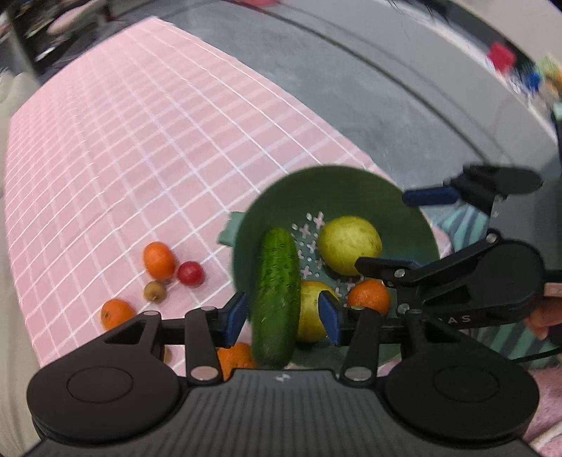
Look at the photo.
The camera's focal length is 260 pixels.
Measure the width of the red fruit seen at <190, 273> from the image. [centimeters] 3.3 cm.
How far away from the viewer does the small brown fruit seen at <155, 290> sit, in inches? 10.5 in.
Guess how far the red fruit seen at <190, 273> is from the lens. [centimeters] 27.5 cm.
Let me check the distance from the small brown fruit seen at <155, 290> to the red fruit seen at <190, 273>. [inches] 1.9 in.
